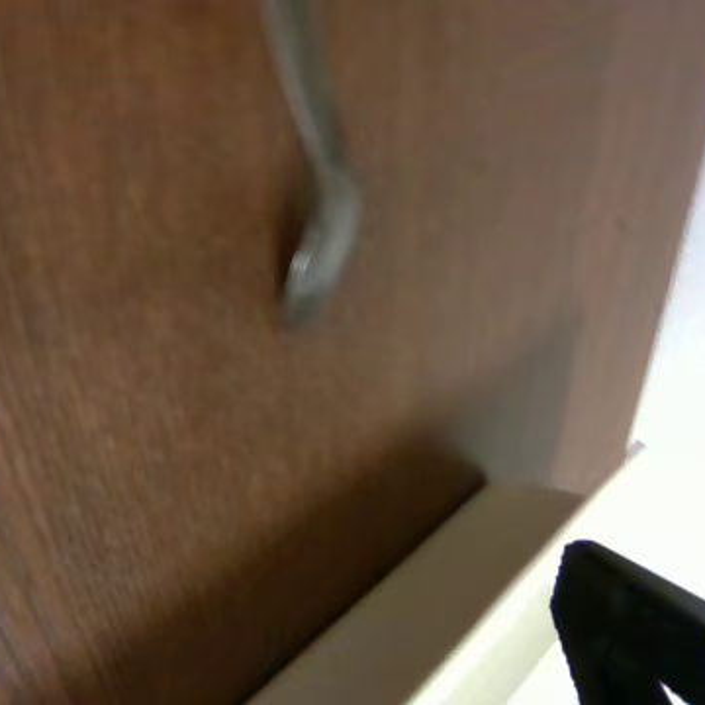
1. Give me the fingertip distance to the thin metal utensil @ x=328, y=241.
0.080 m
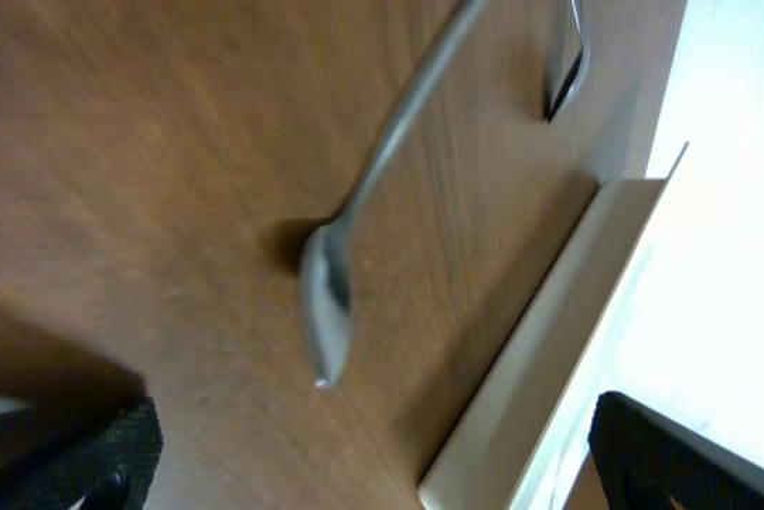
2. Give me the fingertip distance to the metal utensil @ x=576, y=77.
0.173 m
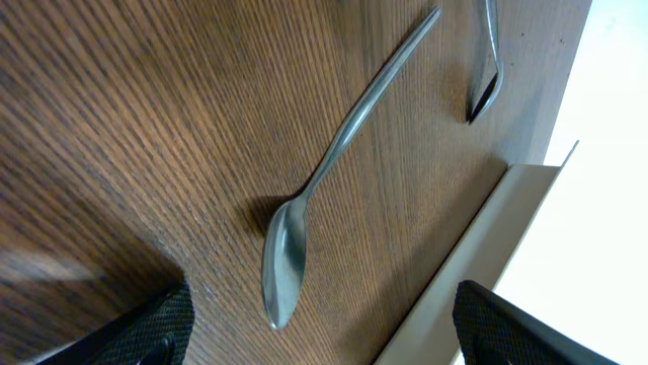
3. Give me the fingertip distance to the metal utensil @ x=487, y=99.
0.160 m
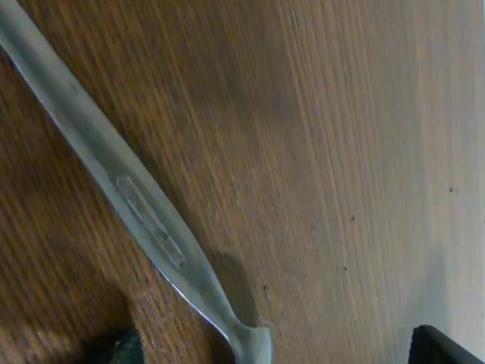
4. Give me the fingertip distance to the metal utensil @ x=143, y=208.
0.042 m
